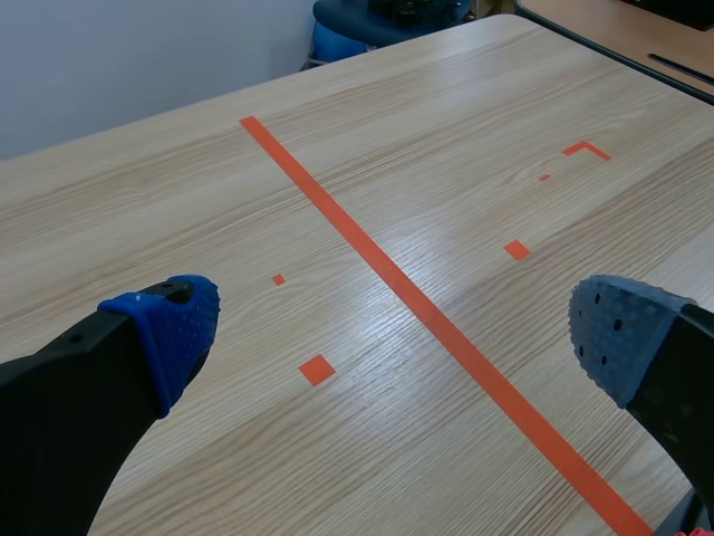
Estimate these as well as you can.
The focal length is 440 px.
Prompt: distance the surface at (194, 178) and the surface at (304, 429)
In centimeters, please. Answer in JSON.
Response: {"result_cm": 28.6}

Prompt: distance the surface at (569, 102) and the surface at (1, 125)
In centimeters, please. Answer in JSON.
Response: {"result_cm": 108.5}

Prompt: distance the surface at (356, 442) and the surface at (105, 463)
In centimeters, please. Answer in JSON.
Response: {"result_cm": 22.8}

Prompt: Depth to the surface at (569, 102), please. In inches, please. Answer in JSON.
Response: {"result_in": 22.6}

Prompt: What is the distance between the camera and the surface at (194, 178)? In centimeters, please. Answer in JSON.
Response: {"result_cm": 44.7}

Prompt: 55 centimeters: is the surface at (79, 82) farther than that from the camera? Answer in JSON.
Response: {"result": true}

